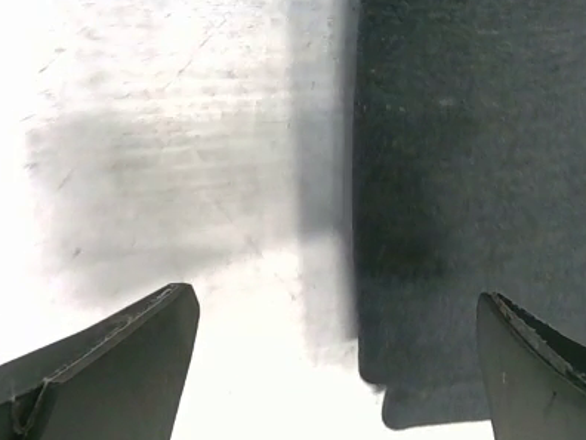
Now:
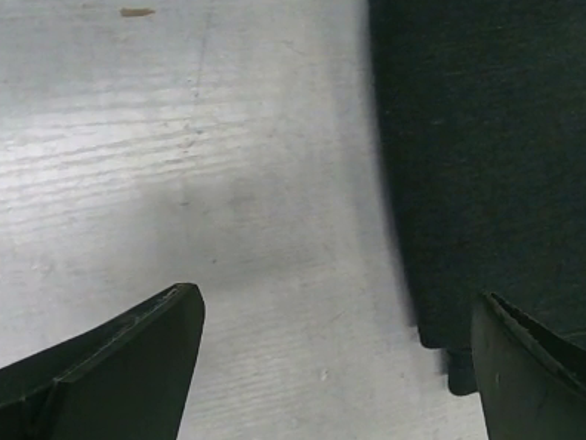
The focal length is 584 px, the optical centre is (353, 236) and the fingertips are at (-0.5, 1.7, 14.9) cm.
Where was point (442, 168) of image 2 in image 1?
[438, 168]
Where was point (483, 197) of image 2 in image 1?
[482, 210]
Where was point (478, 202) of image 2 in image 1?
[475, 216]
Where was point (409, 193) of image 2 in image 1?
[383, 195]
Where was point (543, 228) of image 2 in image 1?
[547, 255]
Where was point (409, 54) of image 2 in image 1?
out of view
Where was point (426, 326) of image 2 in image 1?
[372, 362]
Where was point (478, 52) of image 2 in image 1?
[532, 3]
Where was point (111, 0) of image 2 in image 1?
out of view
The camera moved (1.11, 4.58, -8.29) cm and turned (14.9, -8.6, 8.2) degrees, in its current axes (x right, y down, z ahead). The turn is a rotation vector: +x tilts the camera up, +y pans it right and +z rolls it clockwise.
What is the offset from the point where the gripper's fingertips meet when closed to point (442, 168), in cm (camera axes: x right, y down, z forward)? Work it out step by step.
Match in image 1: (438, 168)
Lens distortion: small
Corrected for the turn = (438, 168) rotated by (-14.9, 8.6, -8.2) degrees = (531, 302)
Shift in y = 302 - 168 = 134 px
Pixels from centre = 302 - 236 = 66 px
Depth = (focal length * move down - pixels from centre * move ahead) / shift = (584 * 4.58 - 66 * (-8.29)) / 134 = (2674.72 - (-547.14)) / 134 = 3221.86 / 134 = 24.0 cm
Right of the camera = (x - centre x) * depth / focal length = (442 - 353) * 24.0 / 584 = 3.7 cm
Down from the camera = (y - centre y) * depth / focal length = (168 - 236) * 24.0 / 584 = -2.8 cm
From the fingertips = (right, down, depth) - fingertips = (3.7, -2.8, 24.0) - (-0.5, 1.7, 14.9) = (4.2, -4.5, 9.1) cm
Between the fingers? no
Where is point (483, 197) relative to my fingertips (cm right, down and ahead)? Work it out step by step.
Match in image 1: (482, 210)
Lens distortion: small
Corrected for the turn = (482, 210) rotated by (-14.9, 8.6, -8.2) degrees = (587, 340)
Shift in y = 340 - 197 = 143 px
Pixels from centre = 340 - 236 = 104 px
Depth = (focal length * move down - pixels from centre * move ahead) / shift = (584 * 4.58 - 104 * (-8.29)) / 143 = (2674.72 - (-862.16)) / 143 = 3536.88 / 143 = 24.7 cm
Right of the camera = (x - centre x) * depth / focal length = (483 - 353) * 24.7 / 584 = 5.5 cm
Down from the camera = (y - centre y) * depth / focal length = (197 - 236) * 24.7 / 584 = -1.6 cm
From the fingertips = (right, down, depth) - fingertips = (5.5, -1.6, 24.7) - (-0.5, 1.7, 14.9) = (6.0, -3.3, 9.8) cm
Between the fingers? no
